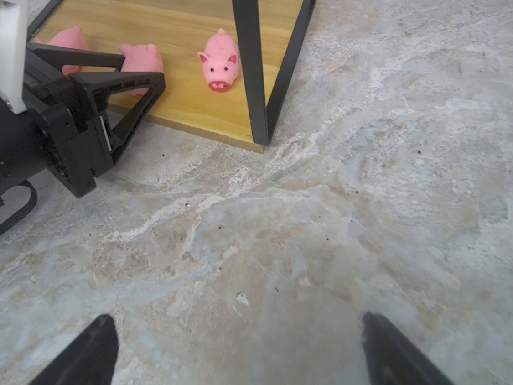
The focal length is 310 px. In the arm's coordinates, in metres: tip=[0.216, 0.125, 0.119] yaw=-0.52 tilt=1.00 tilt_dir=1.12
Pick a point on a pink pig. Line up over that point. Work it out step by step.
Pink pig: at (219, 58)
Where the gripper would land: (256, 338)
Offset right in the image ≈ -0.020 m
Offset up in the image ≈ 0.187 m
Image right, in the arm's axes = (cos(yaw), sin(yaw)) = (cos(-0.52), sin(-0.52)) = (0.868, -0.497)
Image up, in the arm's axes = (-sin(yaw), cos(yaw)) = (0.497, 0.868)
Move = offset right × image right + offset up × image up = -0.020 × (0.868, -0.497) + 0.187 × (0.497, 0.868) = (0.076, 0.172) m
Target = tip + move = (0.216, 0.125) + (0.076, 0.172) = (0.292, 0.297) m
Distance to move = √(0.076² + 0.172²) = 0.188 m
Lined up already (within 0.02 m)? 0.188 ≥ 0.02, so no
